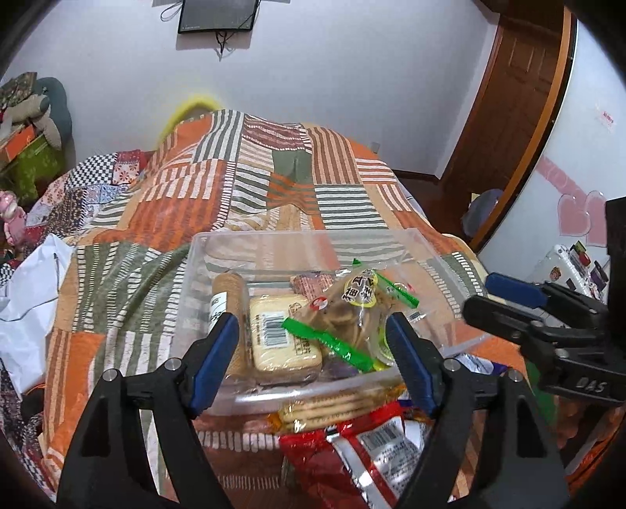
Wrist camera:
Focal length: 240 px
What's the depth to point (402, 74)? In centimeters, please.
about 126.5 cm
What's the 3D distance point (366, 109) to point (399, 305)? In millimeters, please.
about 1649 mm
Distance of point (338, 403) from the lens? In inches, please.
about 5.6 in
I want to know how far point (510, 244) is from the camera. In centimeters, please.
about 97.3 cm
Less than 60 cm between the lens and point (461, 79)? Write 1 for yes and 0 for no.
0
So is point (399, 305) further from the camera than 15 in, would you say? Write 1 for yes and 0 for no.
0
